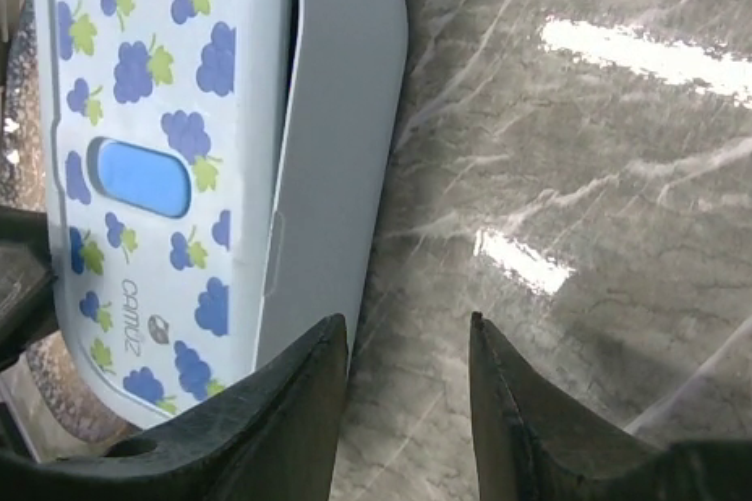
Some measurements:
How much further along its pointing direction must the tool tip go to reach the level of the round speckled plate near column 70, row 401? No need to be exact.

100 mm.

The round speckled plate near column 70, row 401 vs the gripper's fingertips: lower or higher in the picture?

Lower.

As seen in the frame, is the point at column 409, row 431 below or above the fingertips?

Below.

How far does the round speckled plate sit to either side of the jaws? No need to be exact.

220 mm left.

